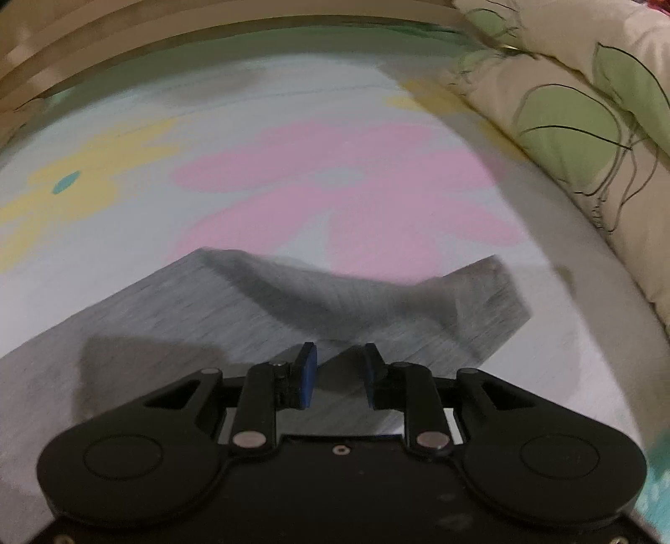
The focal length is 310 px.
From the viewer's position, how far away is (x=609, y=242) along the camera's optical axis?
224 millimetres

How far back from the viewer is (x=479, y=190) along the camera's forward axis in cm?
25.2

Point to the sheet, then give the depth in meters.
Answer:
(335, 105), 0.335 meters

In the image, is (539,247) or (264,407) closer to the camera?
(264,407)

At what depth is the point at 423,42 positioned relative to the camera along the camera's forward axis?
1.940 ft

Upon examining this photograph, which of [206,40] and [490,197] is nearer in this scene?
[490,197]

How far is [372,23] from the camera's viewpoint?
699 millimetres

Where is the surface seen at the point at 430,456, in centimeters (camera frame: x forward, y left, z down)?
(5.2, -1.7, 3.5)

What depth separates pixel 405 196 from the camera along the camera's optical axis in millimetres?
240

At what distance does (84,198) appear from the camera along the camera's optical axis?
0.236 metres

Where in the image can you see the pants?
[210,301]

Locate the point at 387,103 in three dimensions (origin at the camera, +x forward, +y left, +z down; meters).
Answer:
(0.345, -0.057, -0.218)

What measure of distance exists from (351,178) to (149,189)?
7.29 inches

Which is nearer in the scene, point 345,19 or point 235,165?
point 235,165

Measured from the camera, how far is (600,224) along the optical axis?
9.16 inches

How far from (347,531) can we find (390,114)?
0.372 metres

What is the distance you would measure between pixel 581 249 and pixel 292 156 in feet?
0.910

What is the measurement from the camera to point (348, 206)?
0.752 ft
